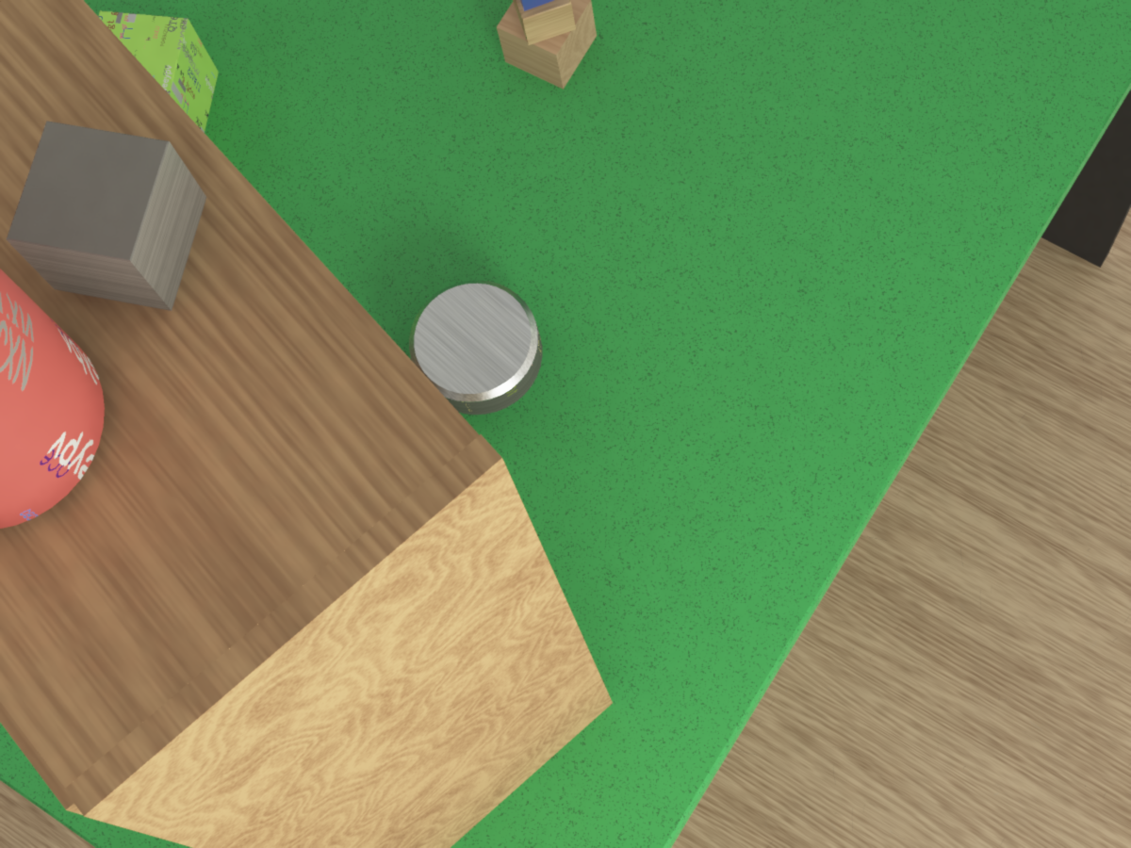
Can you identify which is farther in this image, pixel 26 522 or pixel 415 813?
pixel 415 813

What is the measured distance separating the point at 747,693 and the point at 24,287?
592mm

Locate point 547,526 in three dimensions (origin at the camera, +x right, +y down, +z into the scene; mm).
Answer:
(-12, 66, 1156)

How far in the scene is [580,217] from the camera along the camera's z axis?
4.008 ft

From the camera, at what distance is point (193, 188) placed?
647 mm

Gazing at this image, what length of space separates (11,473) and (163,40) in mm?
687

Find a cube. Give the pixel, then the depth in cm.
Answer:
[107,215], 61.1 cm

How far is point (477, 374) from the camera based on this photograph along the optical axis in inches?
45.50

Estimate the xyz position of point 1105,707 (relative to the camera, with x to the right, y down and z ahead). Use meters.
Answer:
(0.595, 0.312, 1.971)

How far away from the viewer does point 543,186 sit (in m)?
1.23

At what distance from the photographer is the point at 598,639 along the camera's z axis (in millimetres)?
1130

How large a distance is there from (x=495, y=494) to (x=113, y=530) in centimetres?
13.4

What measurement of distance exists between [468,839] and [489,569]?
0.44 m

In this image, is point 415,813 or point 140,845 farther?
point 140,845

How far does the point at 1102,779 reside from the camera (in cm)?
194.8

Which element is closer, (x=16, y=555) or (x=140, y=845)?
(x=16, y=555)

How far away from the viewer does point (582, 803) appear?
1099 millimetres

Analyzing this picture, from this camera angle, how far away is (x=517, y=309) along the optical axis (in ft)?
3.83
